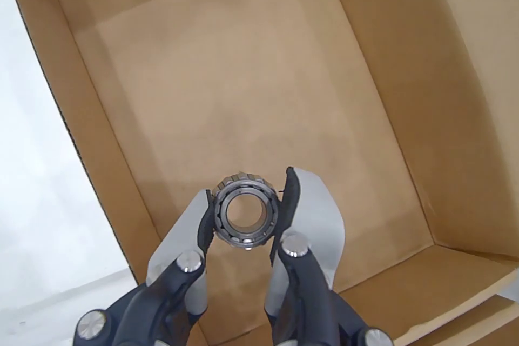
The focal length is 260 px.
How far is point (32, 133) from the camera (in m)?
0.196
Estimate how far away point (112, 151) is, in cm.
17.7
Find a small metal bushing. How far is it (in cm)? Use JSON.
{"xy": [240, 184], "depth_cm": 11.9}
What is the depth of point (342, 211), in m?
0.199
